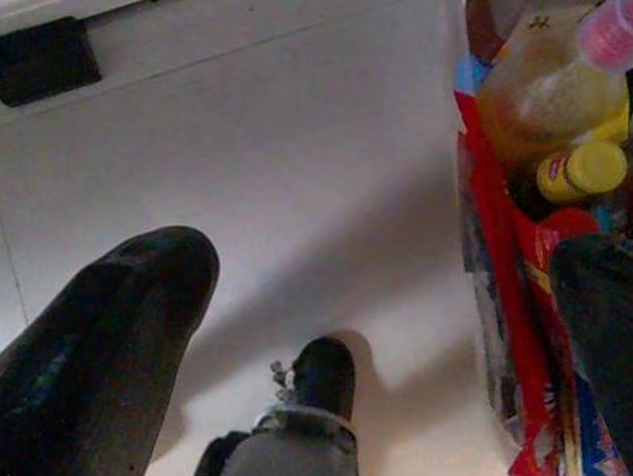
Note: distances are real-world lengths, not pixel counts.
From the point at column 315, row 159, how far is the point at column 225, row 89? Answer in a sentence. The direct distance between the point at column 315, row 159 and the point at column 225, row 89 works out to 130 millimeters.
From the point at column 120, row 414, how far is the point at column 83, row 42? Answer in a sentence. The direct distance between the point at column 120, row 414 and the point at column 83, row 42 works out to 634 millimeters.
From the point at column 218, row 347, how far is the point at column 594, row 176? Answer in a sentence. The direct distance between the point at column 218, row 347 and the point at column 594, row 176 works out to 450 millimeters.
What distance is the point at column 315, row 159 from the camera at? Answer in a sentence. From the viewpoint of this photo, the point at column 315, row 159 is 612 millimeters away.
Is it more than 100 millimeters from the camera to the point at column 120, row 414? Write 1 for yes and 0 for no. 0
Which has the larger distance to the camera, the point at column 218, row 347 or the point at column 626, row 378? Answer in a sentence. Of the point at column 218, row 347 and the point at column 626, row 378, the more distant from the viewpoint is the point at column 218, row 347.
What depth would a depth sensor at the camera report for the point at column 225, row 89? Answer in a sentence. The distance from the camera to the point at column 225, row 89 is 612 millimeters.
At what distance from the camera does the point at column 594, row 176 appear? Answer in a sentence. The point at column 594, row 176 is at a depth of 272 millimeters.
